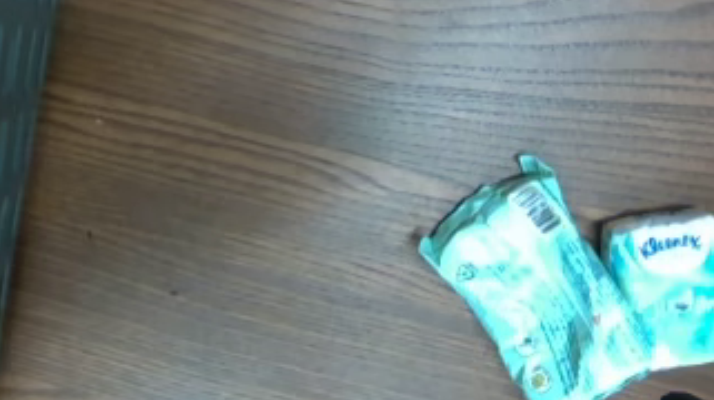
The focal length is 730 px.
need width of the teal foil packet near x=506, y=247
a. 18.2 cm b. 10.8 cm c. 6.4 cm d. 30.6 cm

c. 6.4 cm

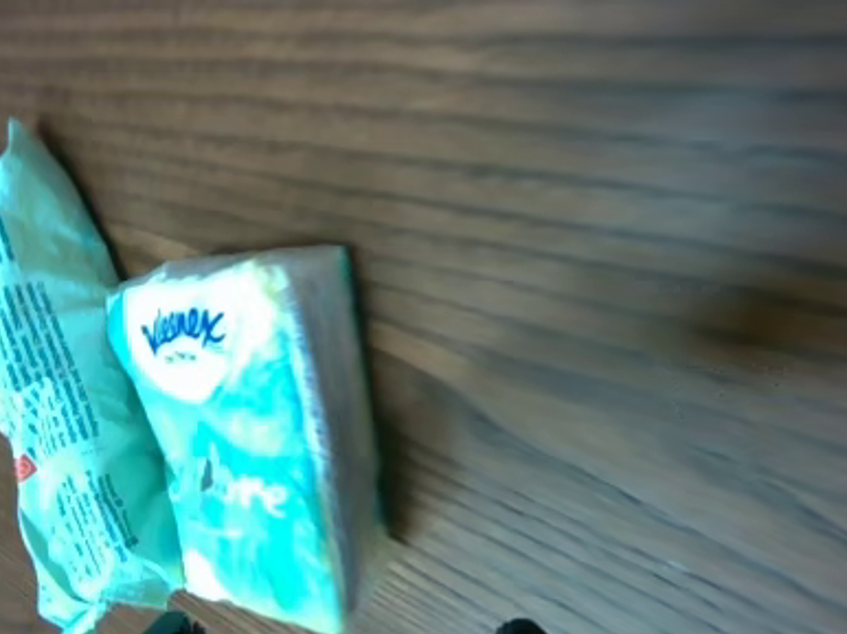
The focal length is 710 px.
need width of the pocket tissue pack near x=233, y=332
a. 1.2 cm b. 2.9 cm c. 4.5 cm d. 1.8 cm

c. 4.5 cm

